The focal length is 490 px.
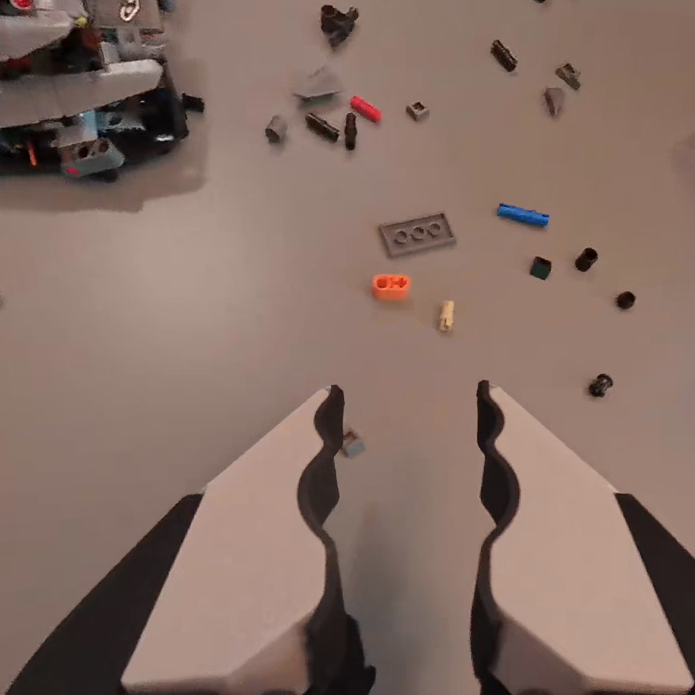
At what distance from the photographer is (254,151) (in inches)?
9.79

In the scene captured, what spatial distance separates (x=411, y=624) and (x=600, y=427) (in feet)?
0.373

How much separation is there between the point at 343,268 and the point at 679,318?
0.157m

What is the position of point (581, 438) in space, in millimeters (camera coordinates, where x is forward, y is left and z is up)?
(194, -100, -39)

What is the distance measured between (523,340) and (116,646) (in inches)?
7.46

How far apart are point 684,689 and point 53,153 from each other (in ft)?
0.895

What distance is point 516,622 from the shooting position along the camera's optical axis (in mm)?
61

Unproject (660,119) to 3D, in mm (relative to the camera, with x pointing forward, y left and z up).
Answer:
(267, -168, 117)

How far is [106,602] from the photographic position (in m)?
0.071

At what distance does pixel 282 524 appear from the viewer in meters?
0.083

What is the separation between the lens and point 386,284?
217 mm

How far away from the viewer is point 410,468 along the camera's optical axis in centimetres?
18.8

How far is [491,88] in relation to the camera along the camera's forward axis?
271 millimetres

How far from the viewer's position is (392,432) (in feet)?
0.640

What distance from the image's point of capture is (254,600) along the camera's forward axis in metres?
0.069

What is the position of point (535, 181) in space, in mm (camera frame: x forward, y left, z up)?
(248, -94, 77)
